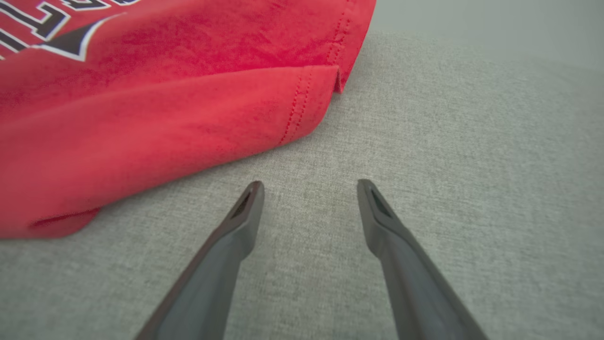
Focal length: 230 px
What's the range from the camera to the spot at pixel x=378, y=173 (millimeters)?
124 millimeters.
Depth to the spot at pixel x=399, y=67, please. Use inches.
7.3 inches.
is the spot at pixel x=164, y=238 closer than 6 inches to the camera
Yes.
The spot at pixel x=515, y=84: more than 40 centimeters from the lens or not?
No.
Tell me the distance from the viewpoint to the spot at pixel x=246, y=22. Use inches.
5.3 inches.
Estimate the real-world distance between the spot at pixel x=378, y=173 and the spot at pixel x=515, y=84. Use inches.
6.7 inches.
